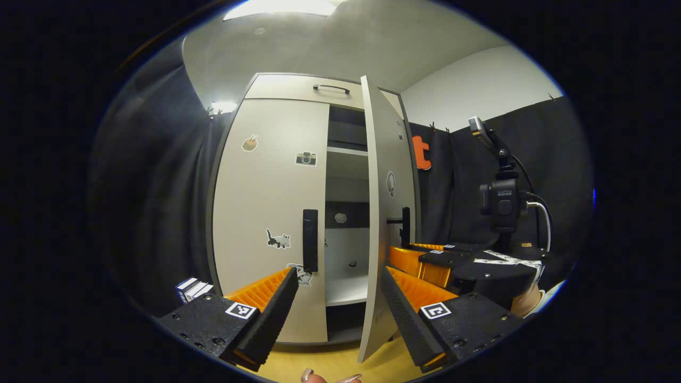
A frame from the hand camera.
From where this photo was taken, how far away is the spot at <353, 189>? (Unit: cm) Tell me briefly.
Maybe 73.0 cm.

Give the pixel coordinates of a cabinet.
<348, 255>

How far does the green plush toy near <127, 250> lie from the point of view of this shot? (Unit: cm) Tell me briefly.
I can't see the green plush toy here.

